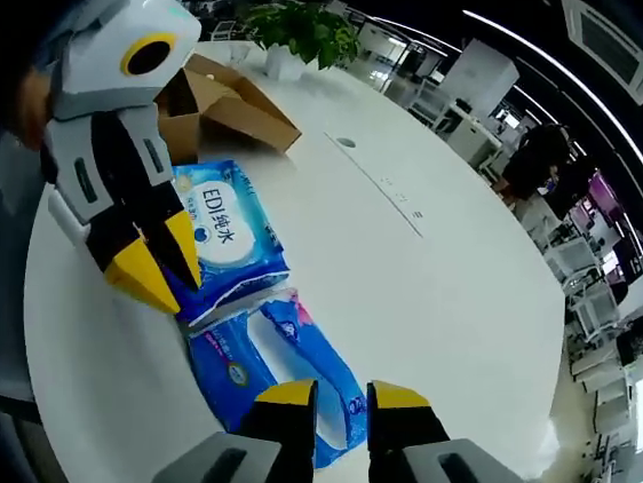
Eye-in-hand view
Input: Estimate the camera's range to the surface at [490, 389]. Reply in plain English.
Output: In this image, the depth of the surface at [490, 389] is roughly 222 millimetres.
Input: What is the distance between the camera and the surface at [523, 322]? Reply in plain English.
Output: The surface at [523, 322] sits 332 millimetres from the camera.
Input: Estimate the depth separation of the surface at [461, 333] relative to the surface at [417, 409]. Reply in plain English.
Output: The camera's distance to the surface at [461, 333] is greater than its distance to the surface at [417, 409] by 201 millimetres.
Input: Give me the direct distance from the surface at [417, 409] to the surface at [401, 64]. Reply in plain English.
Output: The vector from the surface at [417, 409] to the surface at [401, 64] has a length of 6653 millimetres.
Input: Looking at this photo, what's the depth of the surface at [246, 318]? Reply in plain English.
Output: Seen from the camera, the surface at [246, 318] lies at a depth of 147 millimetres.
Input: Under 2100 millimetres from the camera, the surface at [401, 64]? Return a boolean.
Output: False
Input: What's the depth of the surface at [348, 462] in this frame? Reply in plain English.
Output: From the viewpoint of this photo, the surface at [348, 462] is 141 millimetres away.
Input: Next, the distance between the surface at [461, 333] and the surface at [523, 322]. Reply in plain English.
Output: Going straight from the surface at [461, 333] to the surface at [523, 322] covers 218 millimetres.
